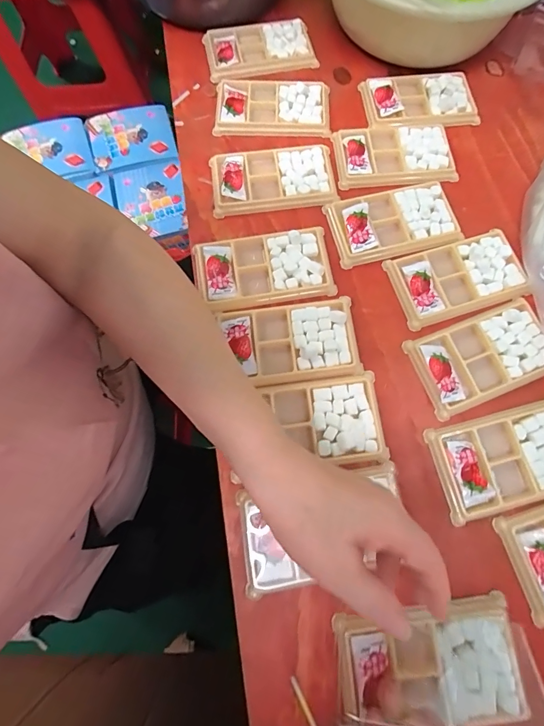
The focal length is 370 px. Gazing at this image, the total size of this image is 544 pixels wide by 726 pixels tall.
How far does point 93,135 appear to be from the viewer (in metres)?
0.769

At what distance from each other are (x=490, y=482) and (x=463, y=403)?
68 millimetres

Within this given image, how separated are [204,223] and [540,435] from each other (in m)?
0.394

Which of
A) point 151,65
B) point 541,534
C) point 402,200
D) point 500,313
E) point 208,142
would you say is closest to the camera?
point 541,534

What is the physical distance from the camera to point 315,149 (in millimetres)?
394

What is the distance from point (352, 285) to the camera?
1.228 ft

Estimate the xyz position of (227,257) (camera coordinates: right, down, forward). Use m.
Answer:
(-0.043, -0.111, 0.378)

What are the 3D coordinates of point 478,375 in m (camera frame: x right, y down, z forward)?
(0.201, 0.010, 0.341)

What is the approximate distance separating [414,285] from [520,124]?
0.927ft

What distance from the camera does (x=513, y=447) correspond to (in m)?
0.319

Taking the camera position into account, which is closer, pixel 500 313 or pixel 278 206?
pixel 500 313

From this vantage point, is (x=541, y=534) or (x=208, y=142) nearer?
(x=541, y=534)

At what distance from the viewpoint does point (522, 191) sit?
0.384 metres

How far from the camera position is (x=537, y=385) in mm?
334

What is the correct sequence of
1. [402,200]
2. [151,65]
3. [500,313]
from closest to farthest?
1. [500,313]
2. [402,200]
3. [151,65]

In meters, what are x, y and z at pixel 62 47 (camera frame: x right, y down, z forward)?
(-0.772, -1.187, 1.361)

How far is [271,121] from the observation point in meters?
0.414

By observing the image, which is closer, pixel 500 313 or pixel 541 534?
pixel 541 534

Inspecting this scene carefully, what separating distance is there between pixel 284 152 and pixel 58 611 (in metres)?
0.524

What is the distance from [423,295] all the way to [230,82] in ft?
1.163

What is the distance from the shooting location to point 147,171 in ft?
2.394

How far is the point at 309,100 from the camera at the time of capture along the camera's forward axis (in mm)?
414

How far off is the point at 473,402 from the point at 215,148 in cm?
38.8
